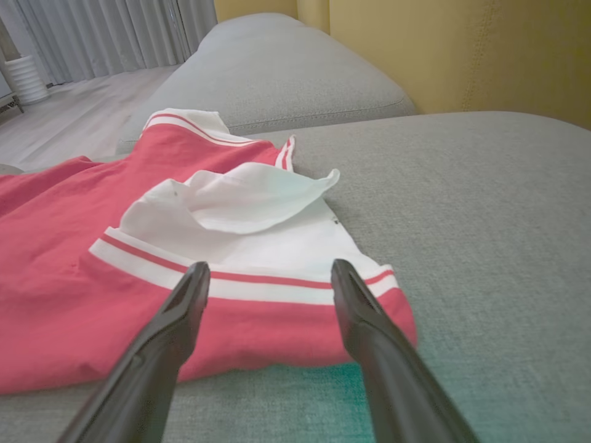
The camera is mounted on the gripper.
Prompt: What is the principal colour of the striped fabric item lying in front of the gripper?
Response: The striped fabric item is principally red.

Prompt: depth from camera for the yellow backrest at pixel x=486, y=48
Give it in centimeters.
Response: 46.1 centimetres

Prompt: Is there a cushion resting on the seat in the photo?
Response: Yes, there is.

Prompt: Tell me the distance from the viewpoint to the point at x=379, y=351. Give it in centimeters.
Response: 7.3 centimetres

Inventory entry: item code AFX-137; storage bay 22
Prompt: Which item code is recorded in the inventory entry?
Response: AFX-137

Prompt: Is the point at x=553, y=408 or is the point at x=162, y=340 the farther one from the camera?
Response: the point at x=553, y=408

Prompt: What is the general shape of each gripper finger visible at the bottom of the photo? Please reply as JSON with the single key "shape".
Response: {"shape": "long and narrow"}

